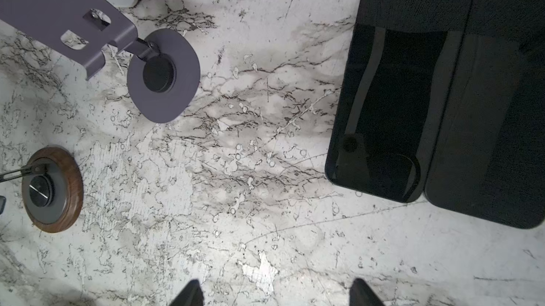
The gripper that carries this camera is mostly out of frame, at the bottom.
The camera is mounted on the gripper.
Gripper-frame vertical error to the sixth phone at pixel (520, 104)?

up: 4.3 cm

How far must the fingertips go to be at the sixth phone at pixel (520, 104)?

~19.0 cm

